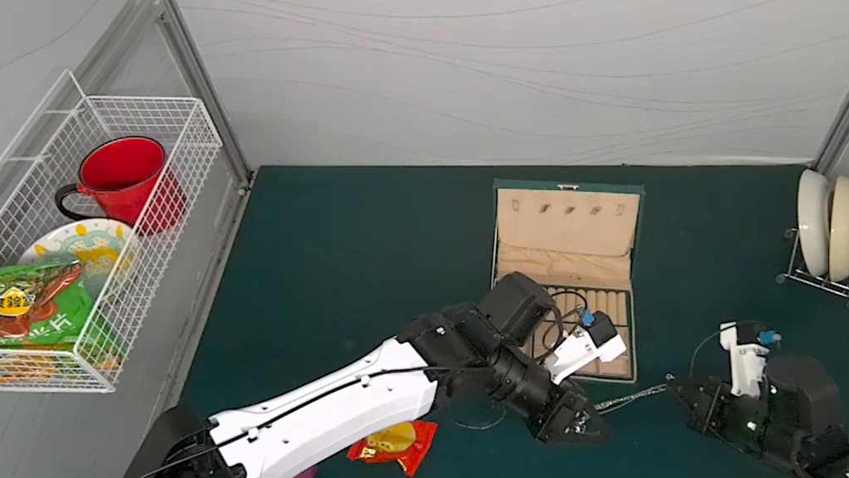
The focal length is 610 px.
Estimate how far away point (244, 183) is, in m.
1.249
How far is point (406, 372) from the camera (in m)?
0.536
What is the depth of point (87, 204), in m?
0.675
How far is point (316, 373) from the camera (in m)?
0.509
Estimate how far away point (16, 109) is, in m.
0.693
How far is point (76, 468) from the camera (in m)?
0.793
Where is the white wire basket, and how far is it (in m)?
(40, 277), 0.566 m
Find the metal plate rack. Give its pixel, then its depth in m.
(796, 272), 1.043 m
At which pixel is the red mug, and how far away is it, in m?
(125, 178), 0.671 m
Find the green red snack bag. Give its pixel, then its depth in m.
(42, 304), 0.550 m
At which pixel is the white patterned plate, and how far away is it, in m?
(104, 248), 0.684 m
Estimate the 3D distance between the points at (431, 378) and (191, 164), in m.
0.436
